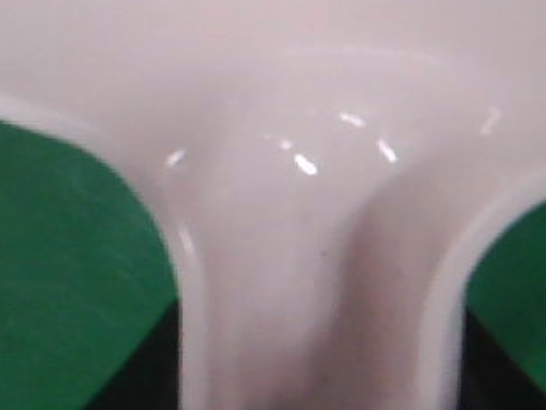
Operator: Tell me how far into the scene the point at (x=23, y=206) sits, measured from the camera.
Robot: around 207 millimetres
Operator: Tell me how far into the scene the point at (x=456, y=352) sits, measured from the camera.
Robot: around 96 millimetres
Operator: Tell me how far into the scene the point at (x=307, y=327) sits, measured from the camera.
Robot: around 100 millimetres
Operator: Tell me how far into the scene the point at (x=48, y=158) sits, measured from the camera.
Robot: around 198 millimetres
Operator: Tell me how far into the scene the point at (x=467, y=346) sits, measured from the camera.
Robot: around 99 millimetres
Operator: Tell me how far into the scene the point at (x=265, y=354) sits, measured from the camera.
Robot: around 99 millimetres
